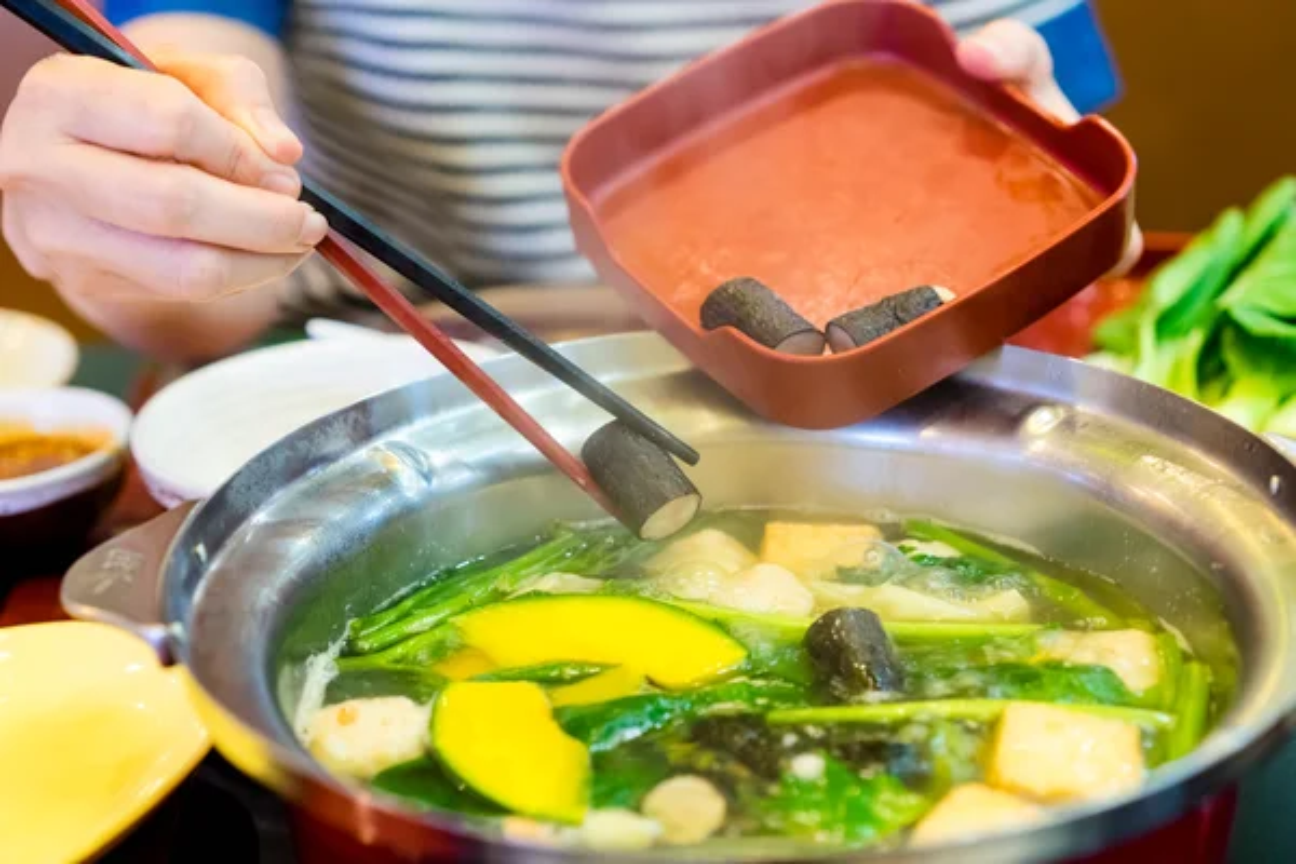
[request] In this picture, how far from the camera is the black chopstick seen at [484, 318]? Answer in cm.
[reply] The black chopstick seen at [484, 318] lies at roughly 52.6 cm from the camera.
[request] I need to know: is the yellow pumpkin slice seen at [603, 636] over 100 cm from the camera?
[reply] No
[request] distance camera the point at [919, 471]
Answer in cm.
[reply] In camera coordinates, the point at [919, 471] has a depth of 56.9 cm.
[request] So how far away from us is the white plate seen at [262, 405] in this picture? Answer in cm.
[reply] The white plate seen at [262, 405] sits 68.4 cm from the camera.
[request] distance from the white plate seen at [262, 405] to the yellow pumpkin slice seen at [603, 636]? Answer in cm.
[reply] A string stretched from the white plate seen at [262, 405] to the yellow pumpkin slice seen at [603, 636] would measure 22.4 cm.
